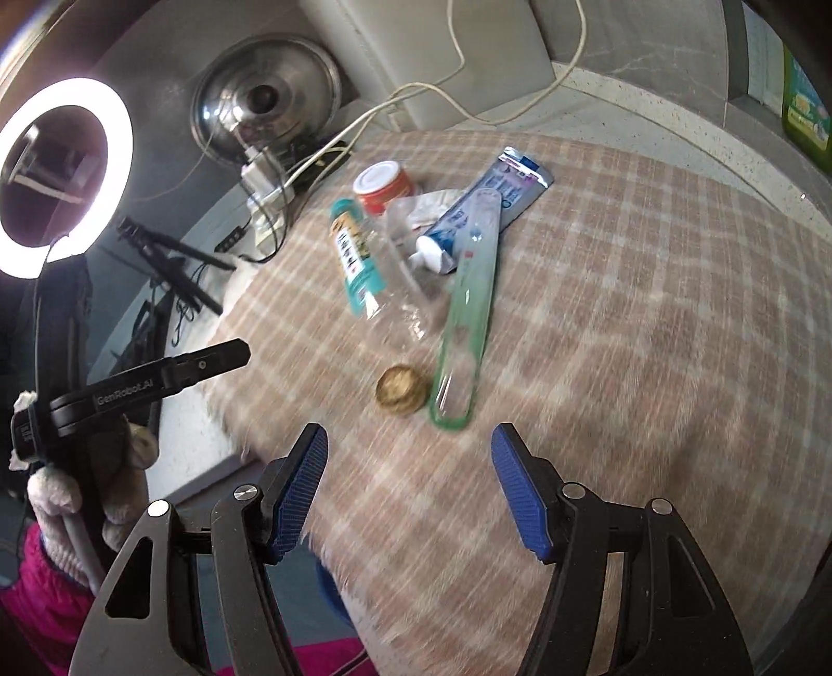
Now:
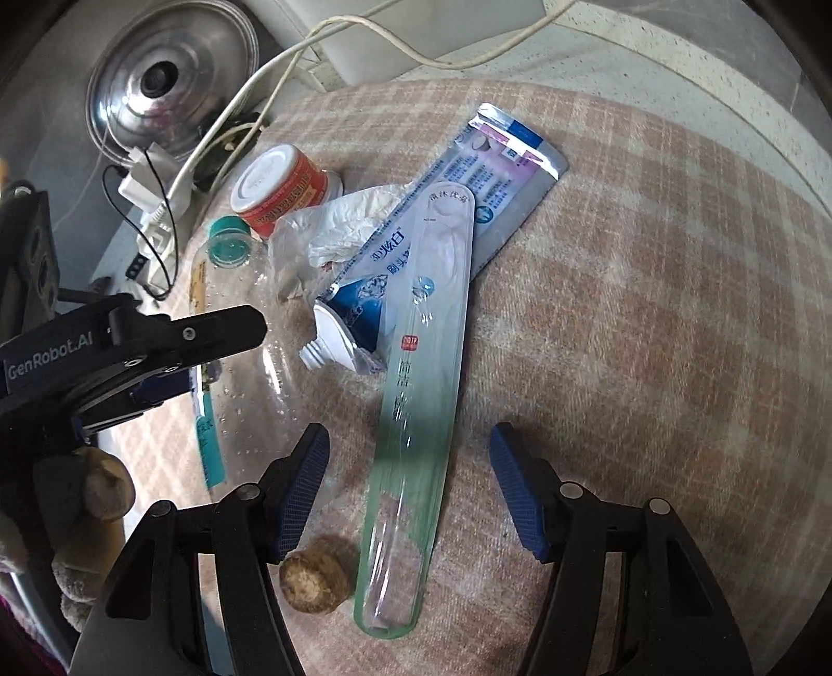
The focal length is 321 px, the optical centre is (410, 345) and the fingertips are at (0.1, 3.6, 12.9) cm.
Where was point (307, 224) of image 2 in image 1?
[406, 206]
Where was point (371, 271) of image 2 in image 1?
[446, 227]
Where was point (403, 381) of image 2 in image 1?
[464, 276]
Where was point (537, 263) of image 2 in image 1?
[533, 224]
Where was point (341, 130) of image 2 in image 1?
[417, 159]
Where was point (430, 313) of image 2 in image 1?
[479, 243]
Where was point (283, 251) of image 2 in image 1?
[391, 218]
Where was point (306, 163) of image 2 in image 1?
[404, 173]
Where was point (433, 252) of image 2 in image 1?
[480, 218]
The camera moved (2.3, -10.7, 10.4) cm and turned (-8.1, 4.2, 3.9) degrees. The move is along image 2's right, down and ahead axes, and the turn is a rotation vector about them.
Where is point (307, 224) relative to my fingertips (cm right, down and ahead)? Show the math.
Same point in image 1: (406, 206)
Lens distortion: too large to triangulate
Depth ≈ 16.8 cm
Right of the camera ≈ -5.9 cm
Down from the camera ≈ -6.9 cm
From the fingertips = (right, down, depth) - fingertips = (-5.9, -6.9, 16.8) - (0.1, 3.6, 12.9) = (-6.0, -10.5, 3.9) cm
Between the fingers? no
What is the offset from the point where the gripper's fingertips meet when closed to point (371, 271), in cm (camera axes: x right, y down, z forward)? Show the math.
Same point in image 1: (446, 227)
Lens distortion: too large to triangulate
Depth ≈ 14.7 cm
Right of the camera ≈ -1.9 cm
Down from the camera ≈ -3.5 cm
From the fingertips = (right, down, depth) - fingertips = (-1.9, -3.5, 14.7) - (0.1, 3.6, 12.9) = (-2.0, -7.1, 1.8) cm
Between the fingers? no
